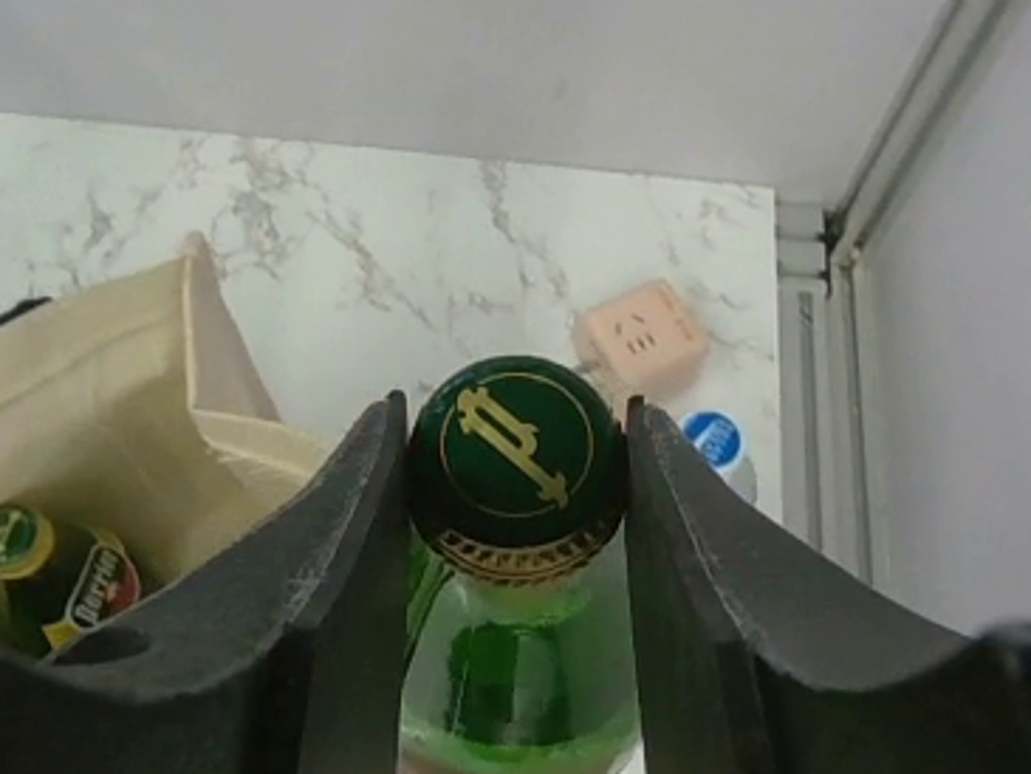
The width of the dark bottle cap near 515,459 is 2.5 centimeters.
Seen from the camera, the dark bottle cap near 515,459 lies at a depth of 13.1 centimeters.
